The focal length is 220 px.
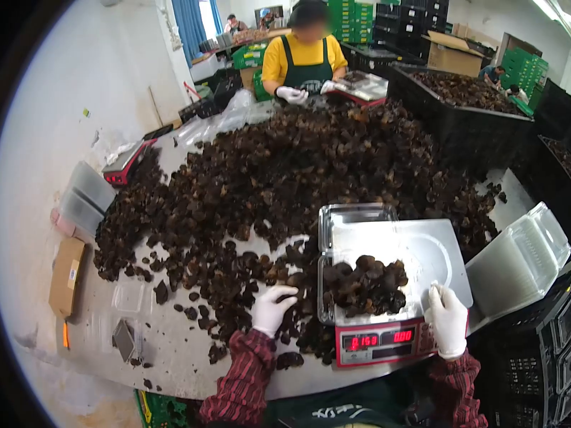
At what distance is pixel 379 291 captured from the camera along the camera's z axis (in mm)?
344

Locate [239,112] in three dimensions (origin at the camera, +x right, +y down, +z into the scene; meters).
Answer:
(-0.258, -0.525, 1.047)

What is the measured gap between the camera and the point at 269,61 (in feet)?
3.17

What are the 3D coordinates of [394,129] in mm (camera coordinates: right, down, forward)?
(278, -230, 497)

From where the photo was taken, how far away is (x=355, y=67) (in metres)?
1.18

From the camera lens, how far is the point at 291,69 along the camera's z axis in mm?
985

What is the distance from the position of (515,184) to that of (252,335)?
1.12 meters

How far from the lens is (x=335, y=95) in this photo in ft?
3.12

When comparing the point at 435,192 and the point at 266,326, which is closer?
the point at 266,326

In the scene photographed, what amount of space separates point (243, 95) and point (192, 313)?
2.54 meters

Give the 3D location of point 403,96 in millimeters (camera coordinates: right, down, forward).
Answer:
(402, -437, 625)

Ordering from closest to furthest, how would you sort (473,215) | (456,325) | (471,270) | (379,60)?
(456,325)
(471,270)
(473,215)
(379,60)

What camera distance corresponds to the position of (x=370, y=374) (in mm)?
359

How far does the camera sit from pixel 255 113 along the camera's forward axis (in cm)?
102.8

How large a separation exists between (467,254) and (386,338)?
0.34 metres

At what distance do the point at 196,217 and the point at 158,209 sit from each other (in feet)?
0.77

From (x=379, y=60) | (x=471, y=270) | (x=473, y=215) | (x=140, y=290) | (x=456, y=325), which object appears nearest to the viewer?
(x=456, y=325)

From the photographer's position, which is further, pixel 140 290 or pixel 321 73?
pixel 321 73

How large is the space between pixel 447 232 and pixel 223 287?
570 mm

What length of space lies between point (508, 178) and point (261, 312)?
3.505ft

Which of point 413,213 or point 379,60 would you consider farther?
point 379,60

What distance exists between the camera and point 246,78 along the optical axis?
97.95 inches

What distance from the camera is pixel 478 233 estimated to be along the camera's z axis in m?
0.44
